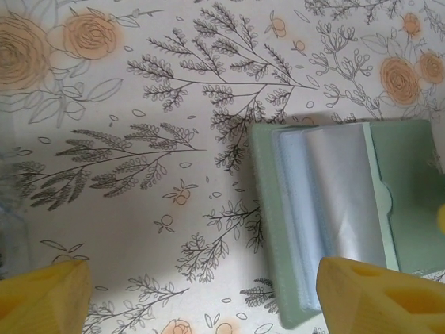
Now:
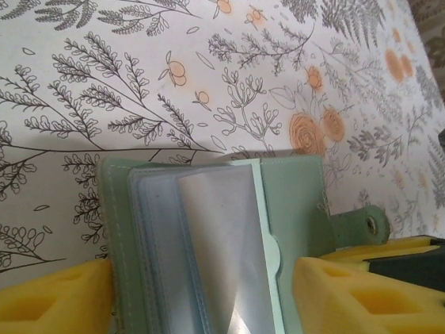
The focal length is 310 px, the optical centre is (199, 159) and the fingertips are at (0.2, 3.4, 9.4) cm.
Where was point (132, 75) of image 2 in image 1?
[245, 31]
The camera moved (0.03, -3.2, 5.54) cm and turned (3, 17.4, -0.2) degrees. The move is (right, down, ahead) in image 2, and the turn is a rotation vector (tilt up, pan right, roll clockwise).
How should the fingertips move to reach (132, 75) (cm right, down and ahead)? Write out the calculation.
Match in image 1: (245, 31)
Lens distortion: small, but the point shifts too little to triangulate reliably
Depth ~ 14.3 cm
Right of the camera = (x - centre x) * depth / focal length = (132 - 199) * 14.3 / 310 = -3.1 cm
Down from the camera = (y - centre y) * depth / focal length = (75 - 159) * 14.3 / 310 = -3.9 cm
From the fingertips = (right, down, depth) - fingertips = (-3.1, -3.9, 14.3) - (0.2, 3.4, 9.4) = (-3.3, -7.3, 4.9) cm
Between the fingers? no
